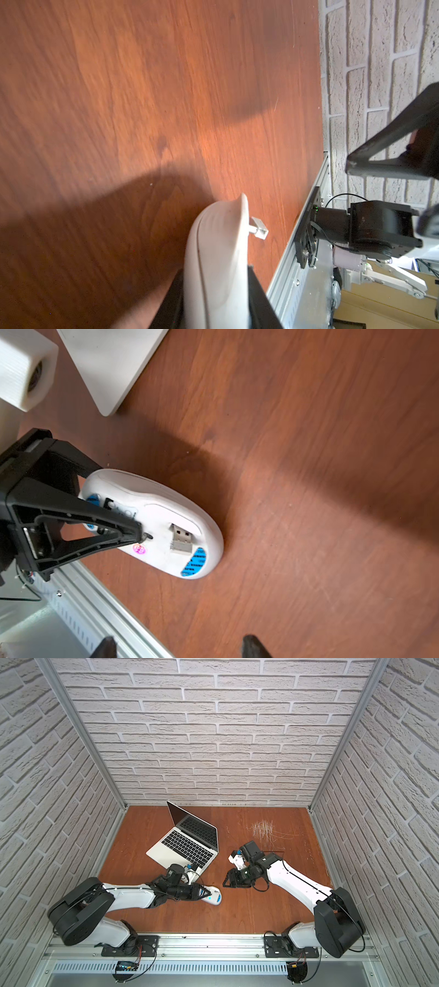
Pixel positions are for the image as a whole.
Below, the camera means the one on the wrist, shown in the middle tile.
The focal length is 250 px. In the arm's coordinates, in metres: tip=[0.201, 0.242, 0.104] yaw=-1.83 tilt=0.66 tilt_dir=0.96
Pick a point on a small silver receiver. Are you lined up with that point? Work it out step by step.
Small silver receiver: pixel (181, 539)
Going straight down, the gripper lands at: (269, 560)
Offset right in the image ≈ -0.049 m
Offset up in the image ≈ 0.014 m
Image right, in the arm's axes = (cos(yaw), sin(yaw)) = (cos(-1.83), sin(-1.83)) = (-0.256, -0.967)
Image up, in the arm's axes = (-sin(yaw), cos(yaw)) = (0.967, -0.256)
Move = offset right × image right + offset up × image up = -0.049 × (-0.256, -0.967) + 0.014 × (0.967, -0.256) = (0.026, 0.044) m
Target = tip + move = (0.201, 0.242) + (0.026, 0.044) = (0.227, 0.286) m
Length of the move = √(0.026² + 0.044²) = 0.051 m
Lined up (within 0.02 m)? 0.051 ≥ 0.02, so no
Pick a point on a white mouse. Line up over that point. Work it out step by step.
White mouse: pixel (157, 521)
Going straight down, the gripper lands at: (269, 560)
Offset right in the image ≈ -0.062 m
Offset up in the image ≈ 0.025 m
Image right, in the arm's axes = (cos(yaw), sin(yaw)) = (cos(-1.83), sin(-1.83)) = (-0.256, -0.967)
Image up, in the arm's axes = (-sin(yaw), cos(yaw)) = (0.967, -0.256)
Move = offset right × image right + offset up × image up = -0.062 × (-0.256, -0.967) + 0.025 × (0.967, -0.256) = (0.040, 0.054) m
Target = tip + move = (0.201, 0.242) + (0.040, 0.054) = (0.241, 0.296) m
Length of the move = √(0.040² + 0.054²) = 0.067 m
Lined up before moving (within 0.02 m)? 0.067 ≥ 0.02, so no
